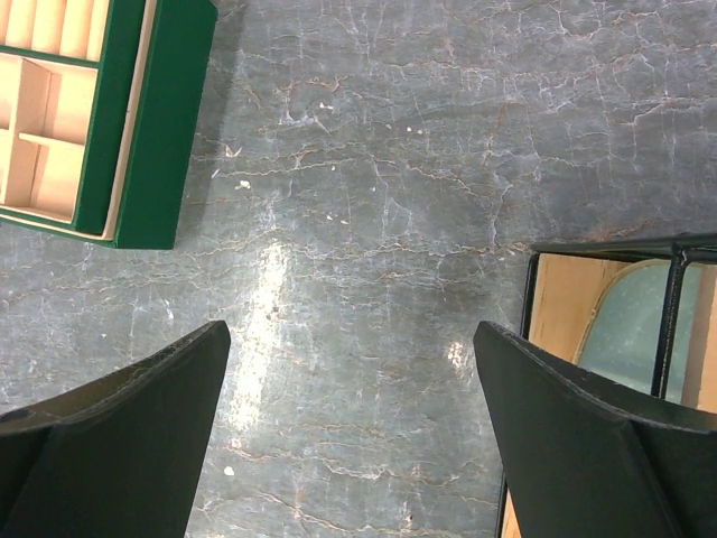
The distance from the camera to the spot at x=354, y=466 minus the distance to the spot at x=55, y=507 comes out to 0.232 m.
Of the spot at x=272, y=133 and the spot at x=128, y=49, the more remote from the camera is the spot at x=272, y=133.
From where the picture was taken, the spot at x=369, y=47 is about 0.287 m away.
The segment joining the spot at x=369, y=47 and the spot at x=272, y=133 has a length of 0.085 m.
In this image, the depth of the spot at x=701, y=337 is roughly 0.113 m.
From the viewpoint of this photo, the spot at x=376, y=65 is 0.286 m away.
